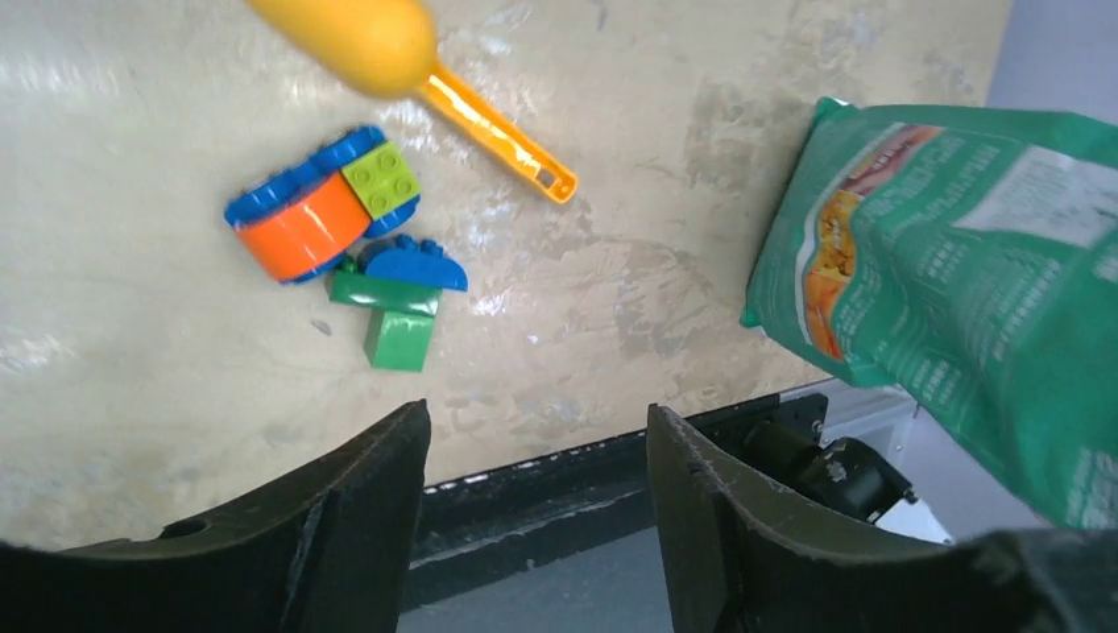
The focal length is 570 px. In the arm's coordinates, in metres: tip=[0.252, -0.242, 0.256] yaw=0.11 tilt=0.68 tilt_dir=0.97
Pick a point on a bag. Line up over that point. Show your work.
Bag: pixel (949, 290)
Spot straight below the gripper: (375, 246)
Gap right in the image ≈ 0.278 m
Gap up in the image ≈ -0.015 m
Image right, in the arm's axes = (cos(yaw), sin(yaw)) = (cos(0.11), sin(0.11)) = (0.994, 0.110)
Image up, in the arm's axes = (-sin(yaw), cos(yaw)) = (-0.110, 0.994)
Move = gap right × image right + gap up × image up = 0.278 × (0.994, 0.110) + (-0.015) × (-0.110, 0.994) = (0.278, 0.016) m
Goal = tip + move = (0.252, -0.242) + (0.278, 0.016) = (0.530, -0.226) m
Length of the move = √(0.278² + 0.016²) = 0.278 m
Lined up already (within 0.02 m)? 0.278 ≥ 0.02, so no
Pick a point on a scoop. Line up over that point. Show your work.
Scoop: pixel (363, 40)
Spot straight below the gripper: (375, 246)
Gap right in the image ≈ 0.001 m
Gap up in the image ≈ 0.110 m
Image right, in the arm's axes = (cos(yaw), sin(yaw)) = (cos(0.11), sin(0.11)) = (0.994, 0.110)
Image up, in the arm's axes = (-sin(yaw), cos(yaw)) = (-0.110, 0.994)
Move = gap right × image right + gap up × image up = 0.001 × (0.994, 0.110) + 0.110 × (-0.110, 0.994) = (-0.011, 0.109) m
Goal = tip + move = (0.252, -0.242) + (-0.011, 0.109) = (0.241, -0.133) m
Length of the move = √((-0.011)² + 0.109²) = 0.110 m
Lined up already (within 0.02 m)? 0.110 ≥ 0.02, so no
